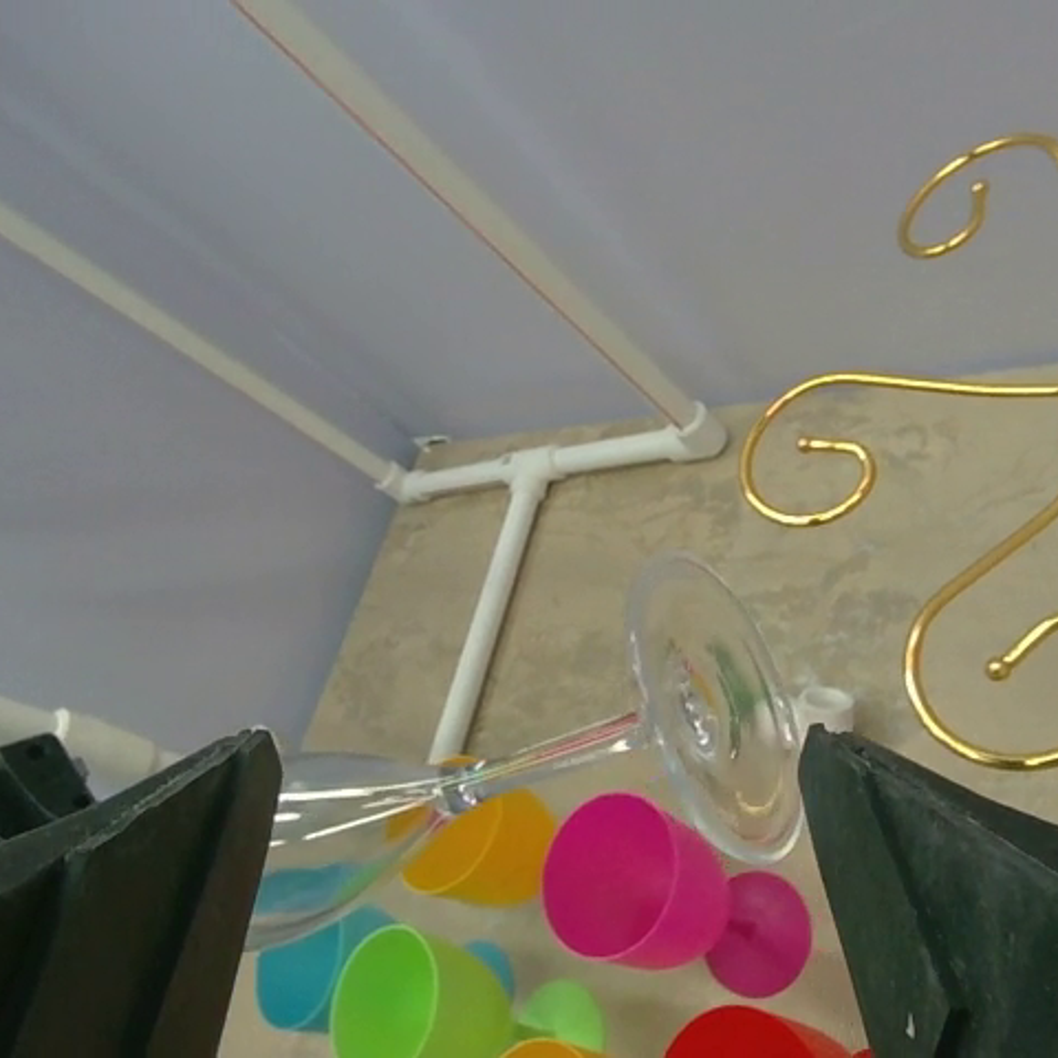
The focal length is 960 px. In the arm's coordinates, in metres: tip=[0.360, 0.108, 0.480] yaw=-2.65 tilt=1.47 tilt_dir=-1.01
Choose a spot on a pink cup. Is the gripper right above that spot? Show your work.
Pink cup: at (635, 891)
Spot straight below the gripper: right of the picture
Error right in the picture ≈ -0.217 m
Error up in the picture ≈ 0.096 m
Picture right, in the arm's axes = (cos(yaw), sin(yaw)) = (cos(-2.65), sin(-2.65)) = (-0.882, -0.472)
Picture up, in the arm's axes = (-sin(yaw), cos(yaw)) = (0.472, -0.882)
Move = error right * picture right + error up * picture up = -0.217 * (-0.882, -0.472) + 0.096 * (0.472, -0.882) = (0.237, 0.018) m
Goal = tip + move = (0.360, 0.108) + (0.237, 0.018) = (0.597, 0.126) m
Length of the move = sqrt(0.237^2 + 0.018^2) = 0.238 m
Lined up (within 0.02 m)? 0.238 >= 0.02, so no
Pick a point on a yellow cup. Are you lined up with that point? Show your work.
Yellow cup: at (479, 860)
Spot straight below the gripper: right of the picture
Error right in the picture ≈ -0.284 m
Error up in the picture ≈ 0.111 m
Picture right, in the arm's axes = (cos(yaw), sin(yaw)) = (cos(-2.65), sin(-2.65)) = (-0.882, -0.472)
Picture up, in the arm's axes = (-sin(yaw), cos(yaw)) = (0.472, -0.882)
Move = error right * picture right + error up * picture up = -0.284 * (-0.882, -0.472) + 0.111 * (0.472, -0.882) = (0.303, 0.036) m
Goal = tip + move = (0.360, 0.108) + (0.303, 0.036) = (0.663, 0.144) m
Length of the move = sqrt(0.303^2 + 0.036^2) = 0.305 m
Lined up (within 0.02 m)? 0.305 >= 0.02, so no
